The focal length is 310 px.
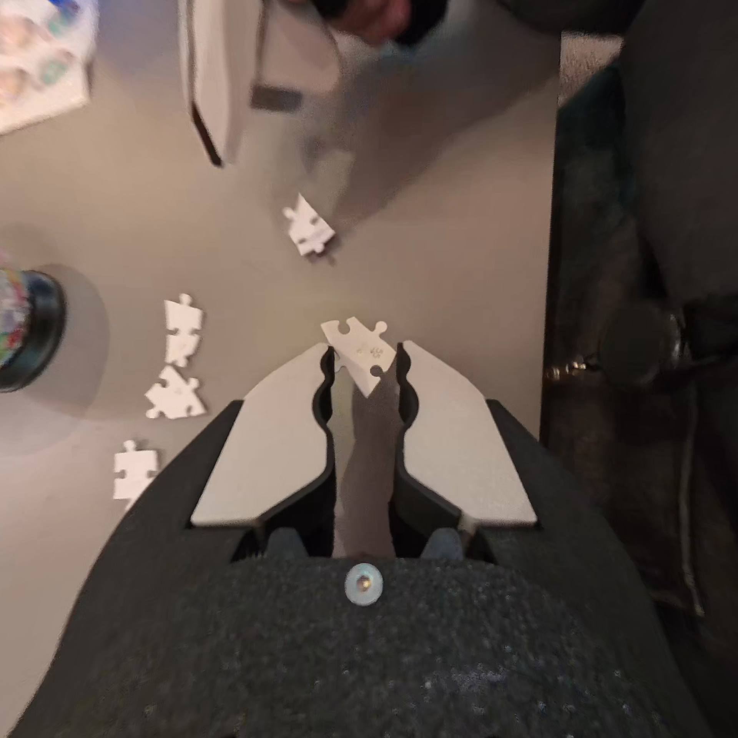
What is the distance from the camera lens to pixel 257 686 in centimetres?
4.0

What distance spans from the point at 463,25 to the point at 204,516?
28.6cm

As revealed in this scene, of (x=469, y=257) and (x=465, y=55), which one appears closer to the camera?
(x=469, y=257)

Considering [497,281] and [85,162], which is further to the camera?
[85,162]

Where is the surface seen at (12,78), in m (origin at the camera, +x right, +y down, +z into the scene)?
(-0.325, -0.264, 0.282)

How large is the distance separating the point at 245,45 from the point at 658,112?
0.175 m

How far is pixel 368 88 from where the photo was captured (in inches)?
7.74

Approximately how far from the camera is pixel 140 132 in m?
0.235

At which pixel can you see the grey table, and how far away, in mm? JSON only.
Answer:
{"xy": [439, 259], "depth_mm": 168}

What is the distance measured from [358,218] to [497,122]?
93 mm

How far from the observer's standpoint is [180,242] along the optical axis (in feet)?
0.682

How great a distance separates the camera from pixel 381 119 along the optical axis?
0.626 ft

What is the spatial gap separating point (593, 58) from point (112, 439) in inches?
14.54

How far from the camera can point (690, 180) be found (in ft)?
0.403

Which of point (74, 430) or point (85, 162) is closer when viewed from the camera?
point (74, 430)

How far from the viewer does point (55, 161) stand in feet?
0.820

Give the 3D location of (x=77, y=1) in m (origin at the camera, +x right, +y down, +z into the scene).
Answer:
(-0.264, -0.334, 0.281)

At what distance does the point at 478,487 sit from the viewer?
6.8 centimetres
